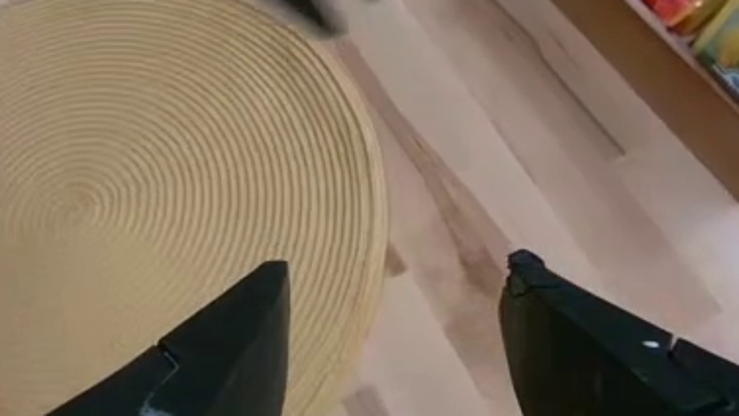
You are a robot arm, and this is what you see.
Pixel (677, 397) has a depth from the camera of six centimetres.
From the camera, pixel (71, 246) is more distant than pixel (126, 389) by twenty-nine centimetres.
The image puts pixel (379, 40) at a depth of forty-one centimetres.
Pixel (91, 330) is at a depth of thirty-four centimetres.
Pixel (24, 193) has a depth from the camera of thirty-seven centimetres.
The image puts pixel (553, 256) at a depth of thirty-five centimetres.
